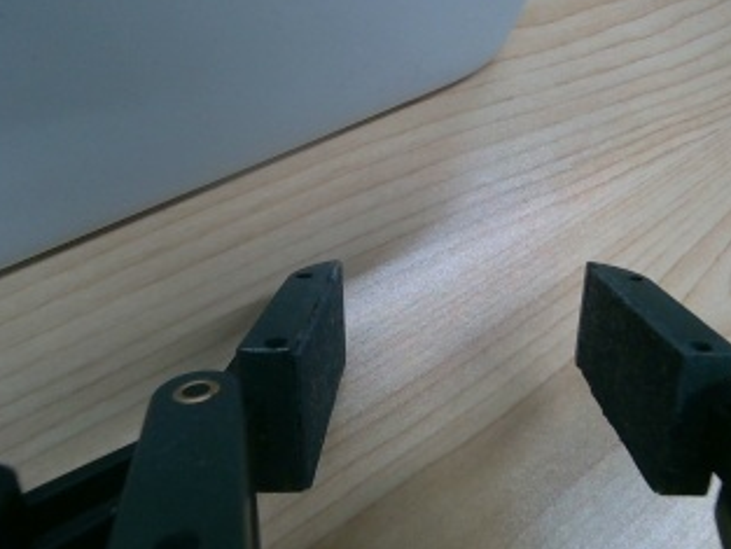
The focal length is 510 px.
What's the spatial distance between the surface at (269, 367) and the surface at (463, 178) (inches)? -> roughly 3.5 in
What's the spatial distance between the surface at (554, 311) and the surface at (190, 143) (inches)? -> roughly 3.6 in
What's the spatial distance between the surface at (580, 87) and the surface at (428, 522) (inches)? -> roughly 5.6 in
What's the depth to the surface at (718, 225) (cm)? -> Its depth is about 14.0 cm.
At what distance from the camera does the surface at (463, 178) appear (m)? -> 0.139 m, roughly.
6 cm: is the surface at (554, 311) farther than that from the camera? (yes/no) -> yes
